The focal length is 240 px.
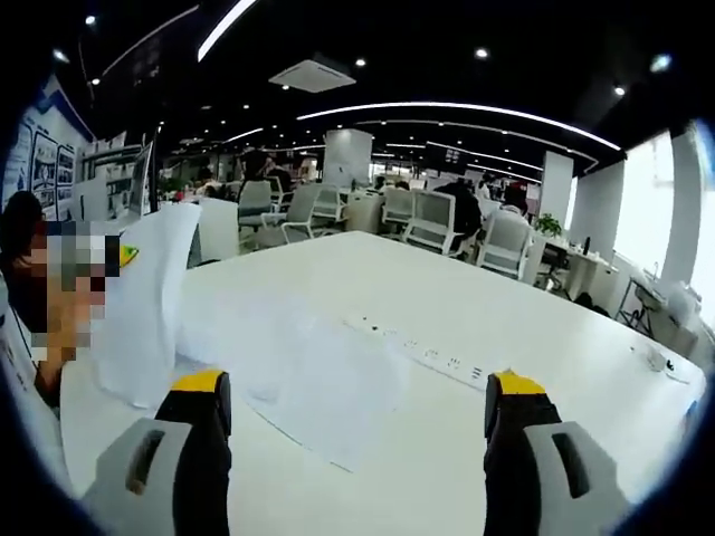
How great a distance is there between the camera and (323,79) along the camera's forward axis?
8.211ft

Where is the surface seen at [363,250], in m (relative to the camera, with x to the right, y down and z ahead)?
(0.020, -0.075, 0.856)

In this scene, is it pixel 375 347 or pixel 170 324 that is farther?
pixel 375 347

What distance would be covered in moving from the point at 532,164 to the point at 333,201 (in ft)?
16.252

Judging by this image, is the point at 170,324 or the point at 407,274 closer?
the point at 170,324

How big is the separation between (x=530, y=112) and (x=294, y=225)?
3960mm

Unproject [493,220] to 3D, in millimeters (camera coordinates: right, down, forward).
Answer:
(1240, -466, 1869)

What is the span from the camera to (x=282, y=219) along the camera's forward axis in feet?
7.857

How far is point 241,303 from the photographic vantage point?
448mm

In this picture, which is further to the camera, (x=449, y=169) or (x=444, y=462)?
(x=449, y=169)

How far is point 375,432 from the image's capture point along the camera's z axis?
0.225 m

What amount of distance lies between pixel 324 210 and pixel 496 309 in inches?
127.56

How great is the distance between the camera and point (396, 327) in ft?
1.412

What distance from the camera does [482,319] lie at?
47.4cm

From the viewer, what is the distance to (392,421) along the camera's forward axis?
0.241m

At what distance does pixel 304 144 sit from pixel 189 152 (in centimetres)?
303.4

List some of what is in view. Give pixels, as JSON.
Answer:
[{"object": "held sheets", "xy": [145, 302]}]

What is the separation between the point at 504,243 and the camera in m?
1.899
